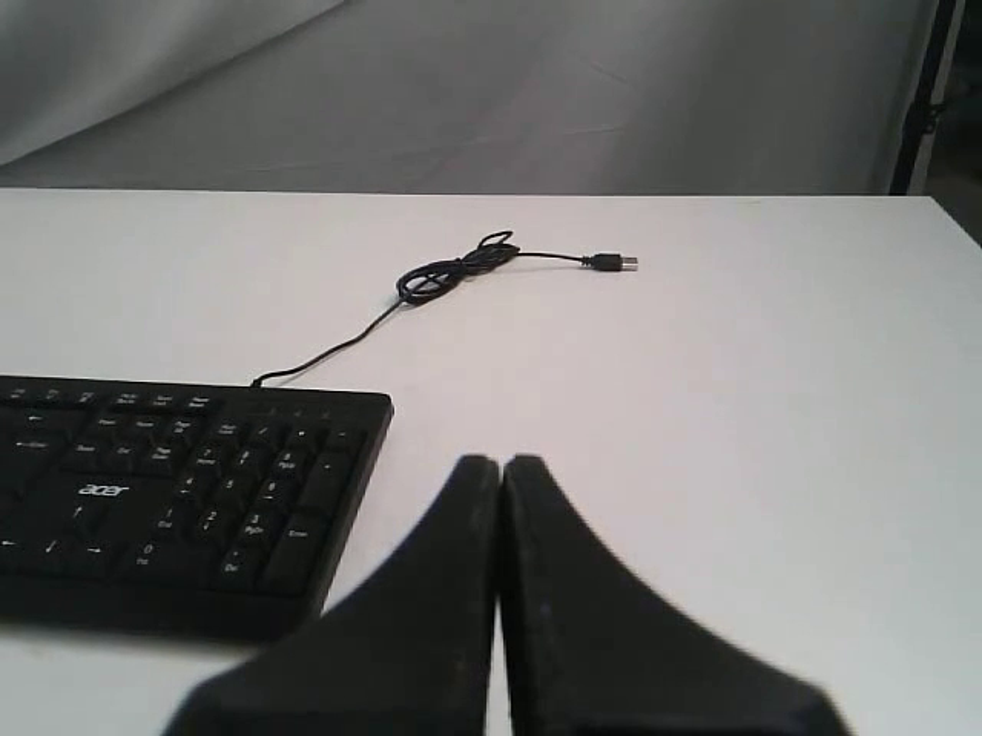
1. What's the spacing between the jaw tips and the keyboard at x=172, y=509? (Unit: millimetres) A rough figure will do. Spell it out.
two hundred fifty millimetres
